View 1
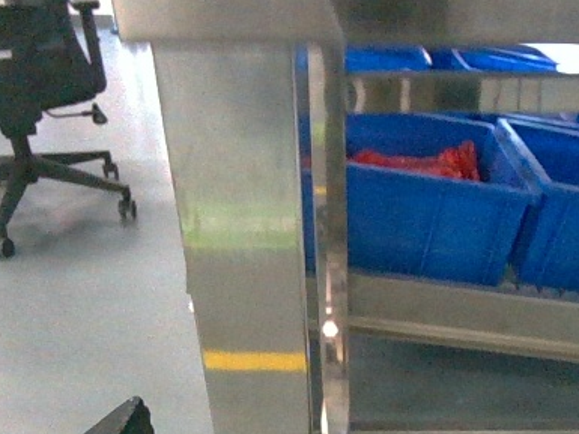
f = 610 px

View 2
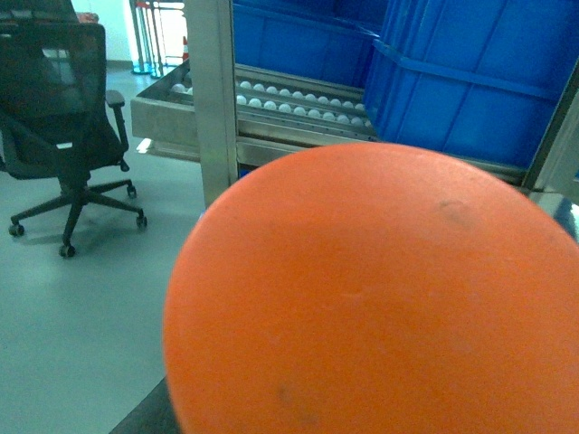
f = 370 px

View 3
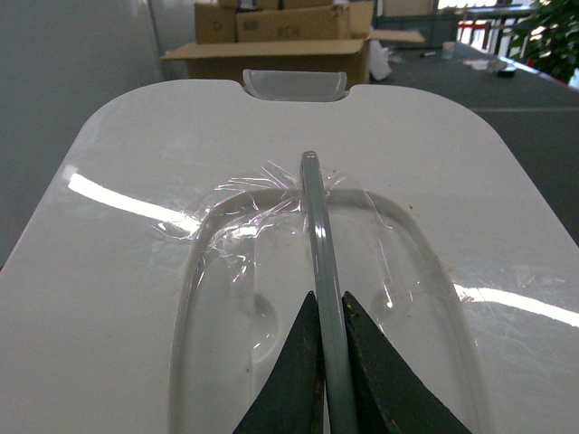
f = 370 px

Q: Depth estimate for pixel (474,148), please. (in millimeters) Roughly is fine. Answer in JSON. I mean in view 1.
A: {"value_mm": 1131}
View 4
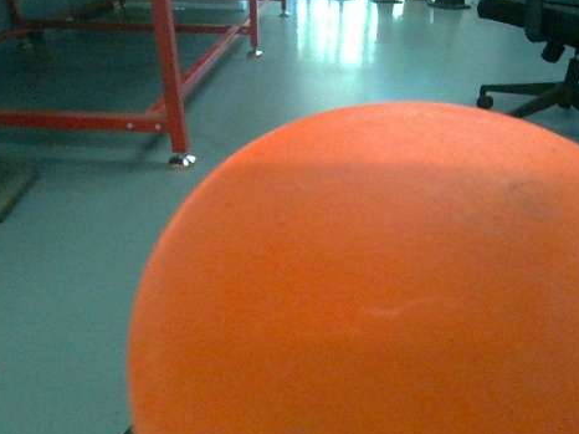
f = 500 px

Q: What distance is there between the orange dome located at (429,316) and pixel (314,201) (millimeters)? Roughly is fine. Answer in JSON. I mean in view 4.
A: {"value_mm": 24}
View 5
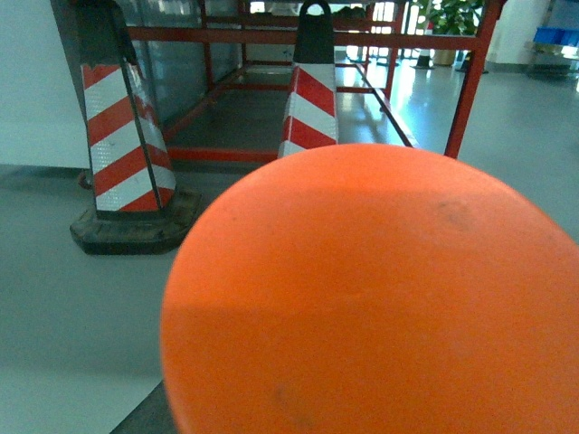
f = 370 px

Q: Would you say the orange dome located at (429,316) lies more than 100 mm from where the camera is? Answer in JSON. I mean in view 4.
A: {"value": false}
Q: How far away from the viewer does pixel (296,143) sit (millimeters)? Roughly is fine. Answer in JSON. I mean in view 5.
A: {"value_mm": 1034}
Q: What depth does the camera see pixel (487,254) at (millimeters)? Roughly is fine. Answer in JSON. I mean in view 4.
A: {"value_mm": 68}
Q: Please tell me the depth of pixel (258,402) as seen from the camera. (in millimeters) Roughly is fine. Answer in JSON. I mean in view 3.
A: {"value_mm": 63}
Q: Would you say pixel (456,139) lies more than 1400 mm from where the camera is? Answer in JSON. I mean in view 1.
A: {"value": false}
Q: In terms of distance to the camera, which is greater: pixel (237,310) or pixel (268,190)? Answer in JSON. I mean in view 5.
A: {"value": "pixel (268,190)"}
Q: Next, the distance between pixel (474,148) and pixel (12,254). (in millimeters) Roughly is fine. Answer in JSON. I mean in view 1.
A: {"value_mm": 1296}
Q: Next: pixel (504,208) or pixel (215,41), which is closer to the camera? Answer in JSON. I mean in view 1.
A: {"value": "pixel (215,41)"}
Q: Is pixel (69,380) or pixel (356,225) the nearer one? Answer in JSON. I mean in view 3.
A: {"value": "pixel (69,380)"}
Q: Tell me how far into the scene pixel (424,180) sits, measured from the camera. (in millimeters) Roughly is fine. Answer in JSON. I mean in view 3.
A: {"value_mm": 170}
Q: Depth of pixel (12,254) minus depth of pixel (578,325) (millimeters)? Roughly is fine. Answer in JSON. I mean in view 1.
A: {"value_mm": 882}
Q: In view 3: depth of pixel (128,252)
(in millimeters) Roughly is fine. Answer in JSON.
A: {"value_mm": 135}
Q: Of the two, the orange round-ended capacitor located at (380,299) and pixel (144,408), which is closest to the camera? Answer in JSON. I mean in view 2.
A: {"value": "orange round-ended capacitor located at (380,299)"}
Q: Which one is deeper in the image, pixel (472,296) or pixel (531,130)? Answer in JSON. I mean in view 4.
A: {"value": "pixel (531,130)"}
